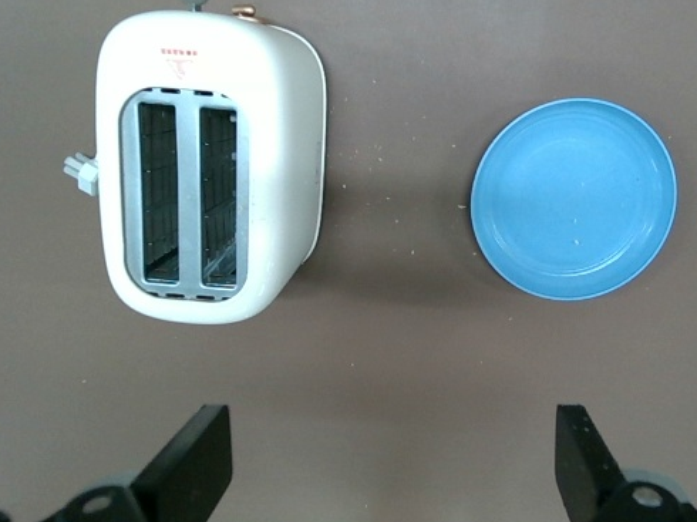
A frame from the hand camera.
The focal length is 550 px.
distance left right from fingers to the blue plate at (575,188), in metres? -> Around 0.152 m to the right.
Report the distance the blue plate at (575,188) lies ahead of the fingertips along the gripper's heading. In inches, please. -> 15.1 in more.
